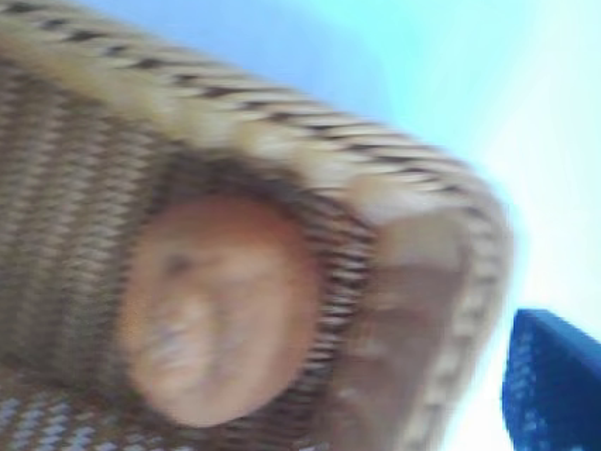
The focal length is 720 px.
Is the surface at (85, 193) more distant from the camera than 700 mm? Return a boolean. false
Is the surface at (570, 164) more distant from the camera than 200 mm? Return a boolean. true
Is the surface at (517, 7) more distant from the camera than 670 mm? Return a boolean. false
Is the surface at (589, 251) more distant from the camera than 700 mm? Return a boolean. false
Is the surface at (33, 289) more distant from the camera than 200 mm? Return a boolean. true
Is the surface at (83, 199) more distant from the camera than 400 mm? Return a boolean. false
